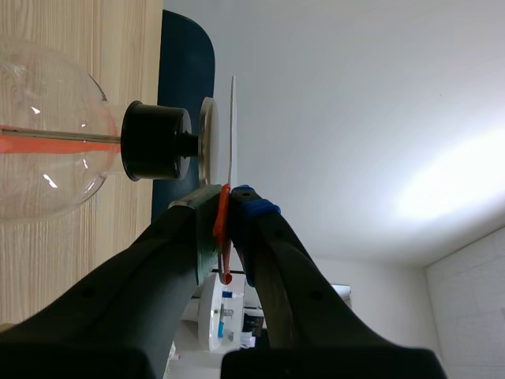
Not the length, the width: how wide is the black stopper? Give it in inches. -> 1.4 inches.
What is the distance between the camera and the black stopper? Give it in inches. -> 5.4 inches.
